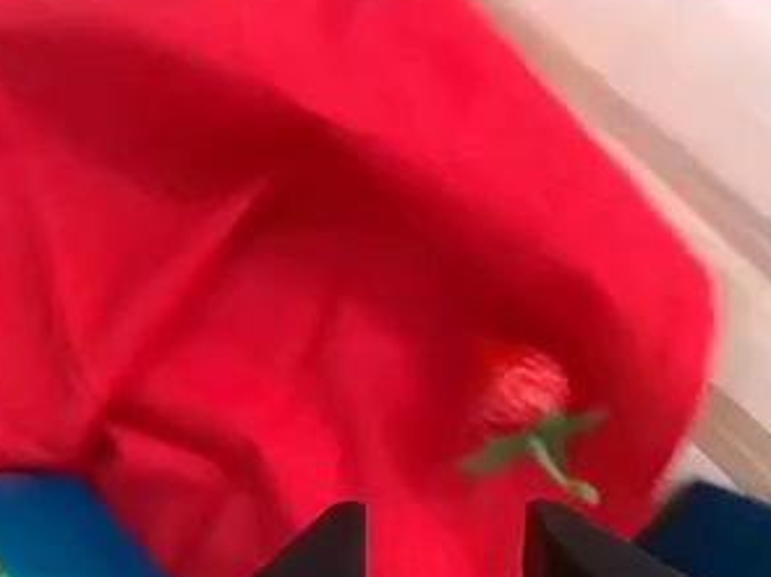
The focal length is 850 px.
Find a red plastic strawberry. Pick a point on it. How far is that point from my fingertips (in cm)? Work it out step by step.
Where the fingertips would meet: at (457, 535), depth ~ 10.9 cm
Red plastic strawberry: at (529, 424), depth ~ 21.1 cm
Ahead = object depth - fingertip depth = 21.1 - 10.9 = 10.2 cm
Right of the fingertips ~ 2.8 cm
Down from the fingertips ~ -1.0 cm
Total distance = sqrt(ahead**2 + right**2 + down**2) = sqrt(10.2**2 + 2.8**2 + (-1.0)**2) = 10.6 cm
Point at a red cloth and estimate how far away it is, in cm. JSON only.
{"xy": [111, 218], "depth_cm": 24.5}
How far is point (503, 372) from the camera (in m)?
0.213
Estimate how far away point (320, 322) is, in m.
0.237
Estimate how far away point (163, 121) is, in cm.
23.1
